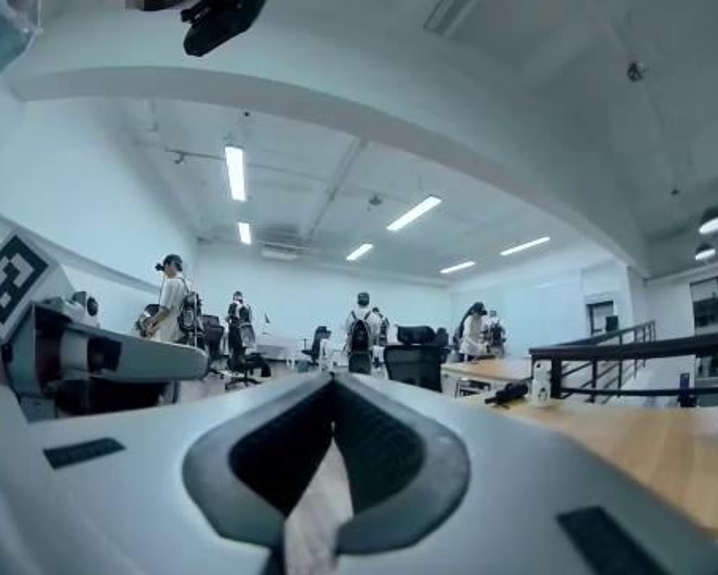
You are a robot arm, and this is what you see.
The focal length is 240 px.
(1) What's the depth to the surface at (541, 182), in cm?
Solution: 154.4 cm
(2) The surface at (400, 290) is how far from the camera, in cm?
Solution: 627.9 cm
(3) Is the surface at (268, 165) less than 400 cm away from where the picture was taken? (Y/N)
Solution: Y
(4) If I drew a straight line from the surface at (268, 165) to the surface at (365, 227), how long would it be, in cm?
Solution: 271.6 cm
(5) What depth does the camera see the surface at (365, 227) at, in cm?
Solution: 536.9 cm
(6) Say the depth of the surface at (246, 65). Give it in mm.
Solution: 737 mm
